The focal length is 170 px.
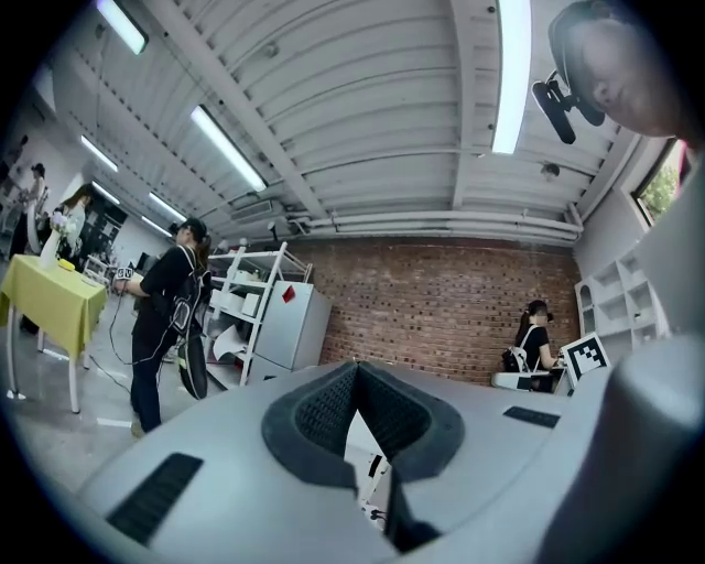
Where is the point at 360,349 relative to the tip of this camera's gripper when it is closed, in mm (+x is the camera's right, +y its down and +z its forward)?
(54, 765, 1779)

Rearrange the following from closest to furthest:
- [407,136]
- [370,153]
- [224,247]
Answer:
[407,136] → [370,153] → [224,247]

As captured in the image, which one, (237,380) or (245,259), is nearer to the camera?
(237,380)

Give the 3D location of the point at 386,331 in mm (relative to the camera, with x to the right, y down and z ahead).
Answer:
(357, 589, 1887)

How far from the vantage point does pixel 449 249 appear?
2.021 meters

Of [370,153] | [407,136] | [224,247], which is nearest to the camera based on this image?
[407,136]

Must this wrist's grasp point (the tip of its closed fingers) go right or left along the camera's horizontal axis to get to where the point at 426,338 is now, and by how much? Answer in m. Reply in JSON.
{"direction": "right", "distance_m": 0.783}

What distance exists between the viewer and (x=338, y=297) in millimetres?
2237

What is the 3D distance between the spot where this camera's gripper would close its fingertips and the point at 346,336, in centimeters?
199.9

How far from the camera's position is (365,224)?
2.224 metres

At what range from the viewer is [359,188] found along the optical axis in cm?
210.7

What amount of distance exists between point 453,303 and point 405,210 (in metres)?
1.457

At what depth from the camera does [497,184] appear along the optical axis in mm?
1489

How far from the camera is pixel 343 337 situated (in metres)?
2.008

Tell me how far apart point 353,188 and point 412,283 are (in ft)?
4.924

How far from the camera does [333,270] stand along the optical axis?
2.437 metres

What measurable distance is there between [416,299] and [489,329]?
915mm

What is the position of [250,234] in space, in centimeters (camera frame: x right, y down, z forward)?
(-224.6, -100.1, 317.2)

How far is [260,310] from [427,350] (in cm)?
190.1

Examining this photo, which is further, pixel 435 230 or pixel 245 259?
pixel 245 259

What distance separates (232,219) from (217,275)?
1241 mm

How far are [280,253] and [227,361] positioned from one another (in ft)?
6.423

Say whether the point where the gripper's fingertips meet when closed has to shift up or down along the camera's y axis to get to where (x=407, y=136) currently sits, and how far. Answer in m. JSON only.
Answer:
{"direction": "up", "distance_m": 1.511}

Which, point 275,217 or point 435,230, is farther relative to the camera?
point 275,217

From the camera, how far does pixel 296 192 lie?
204.4 cm

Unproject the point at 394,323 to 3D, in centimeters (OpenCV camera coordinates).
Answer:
(46.0, 49.9, 188.9)

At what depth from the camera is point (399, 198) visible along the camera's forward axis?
213.2cm
